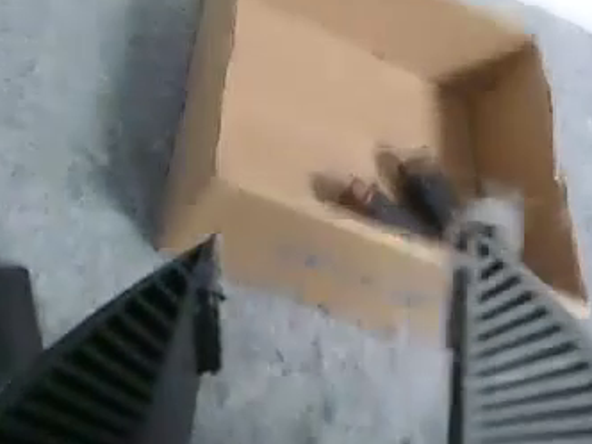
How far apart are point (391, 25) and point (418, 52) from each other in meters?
0.021

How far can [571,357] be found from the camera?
0.099 m

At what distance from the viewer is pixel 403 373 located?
1.003 feet

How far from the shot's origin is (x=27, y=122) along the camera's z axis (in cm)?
28.2

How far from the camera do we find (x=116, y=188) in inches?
11.25

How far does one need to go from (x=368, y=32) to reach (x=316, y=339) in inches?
6.20

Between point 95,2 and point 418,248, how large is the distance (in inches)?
6.61

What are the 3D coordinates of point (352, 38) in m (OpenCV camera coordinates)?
(0.027, -0.088, 0.381)

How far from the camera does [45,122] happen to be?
0.936ft

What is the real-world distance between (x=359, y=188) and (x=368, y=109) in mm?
64

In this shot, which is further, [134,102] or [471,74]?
[471,74]

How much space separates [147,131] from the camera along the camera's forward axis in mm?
305

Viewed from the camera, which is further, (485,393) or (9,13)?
(9,13)

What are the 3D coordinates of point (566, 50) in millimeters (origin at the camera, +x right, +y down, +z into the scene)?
(160, -102, 476)

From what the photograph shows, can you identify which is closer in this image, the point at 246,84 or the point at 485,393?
the point at 485,393

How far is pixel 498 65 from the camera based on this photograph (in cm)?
38.8

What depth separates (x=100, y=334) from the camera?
106 millimetres

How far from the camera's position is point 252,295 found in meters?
0.291

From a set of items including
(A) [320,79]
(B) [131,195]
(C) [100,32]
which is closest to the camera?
(B) [131,195]

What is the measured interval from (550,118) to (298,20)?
0.399ft

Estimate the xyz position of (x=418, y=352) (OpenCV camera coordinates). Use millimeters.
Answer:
(46, 49, 314)

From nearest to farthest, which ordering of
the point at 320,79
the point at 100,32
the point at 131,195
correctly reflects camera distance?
the point at 131,195, the point at 100,32, the point at 320,79
